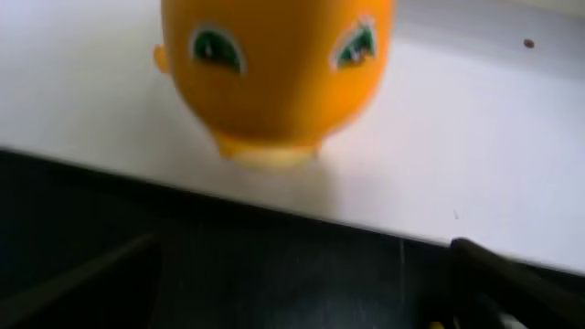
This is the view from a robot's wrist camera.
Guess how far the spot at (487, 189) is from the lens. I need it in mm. 187
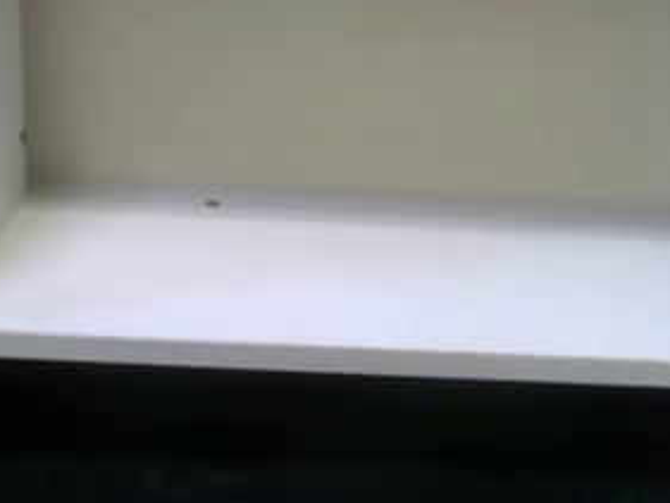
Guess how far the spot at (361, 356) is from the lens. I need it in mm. 313
